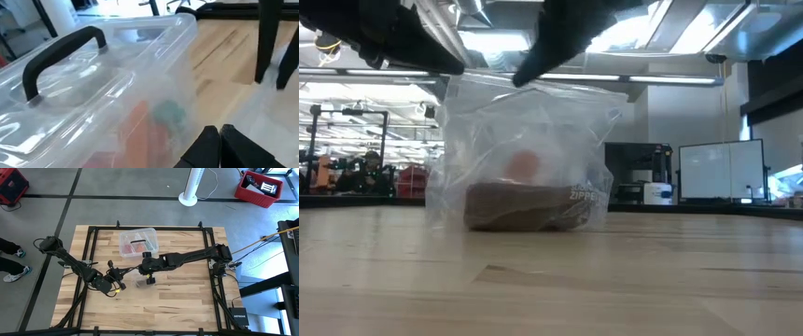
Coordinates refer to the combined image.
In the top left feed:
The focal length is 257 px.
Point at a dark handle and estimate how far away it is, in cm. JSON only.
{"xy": [62, 55], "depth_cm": 23.7}
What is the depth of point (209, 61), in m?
0.547
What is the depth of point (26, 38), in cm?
368.7
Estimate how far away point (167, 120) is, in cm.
32.4
